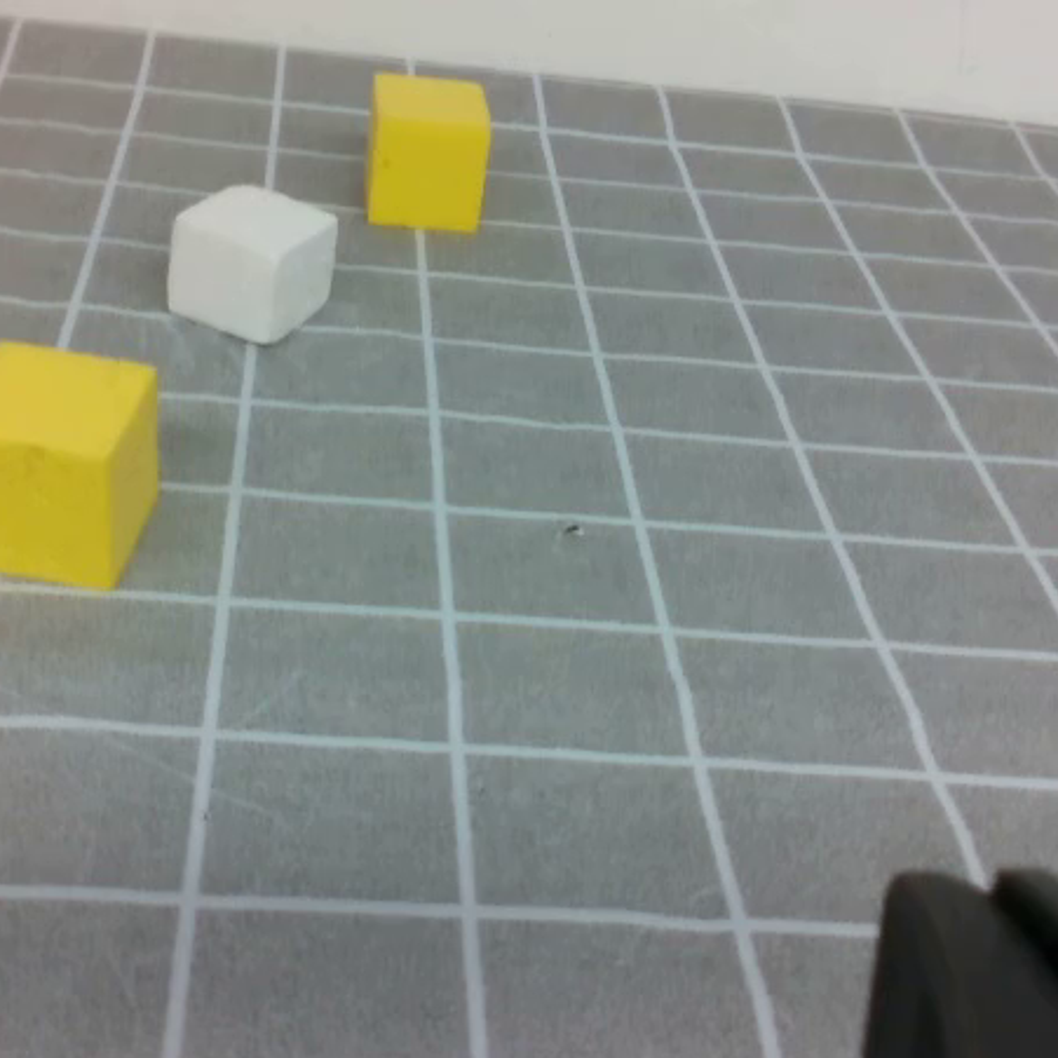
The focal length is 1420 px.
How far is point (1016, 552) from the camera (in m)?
0.369
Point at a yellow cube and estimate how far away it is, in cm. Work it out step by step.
Location: (48, 439)
Edge pixels: (26, 576), (65, 352)
Size in the image = √((65 - 26)² + (576 - 352)²) = 227 px
Real size ≈ 5.0 cm
Distance from the camera = focal length × real size / size in the image = 1420 × 5.0 / 227 = 31.3 cm
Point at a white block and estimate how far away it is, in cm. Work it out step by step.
Location: (249, 252)
Edge pixels: (173, 236), (328, 288)
Size in the image = √((328 - 173)² + (288 - 236)²) = 163 px
Real size ≈ 4.7 cm
Distance from the camera = focal length × real size / size in the image = 1420 × 4.7 / 163 = 40.9 cm
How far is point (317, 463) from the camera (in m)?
0.362
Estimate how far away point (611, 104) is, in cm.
56.4
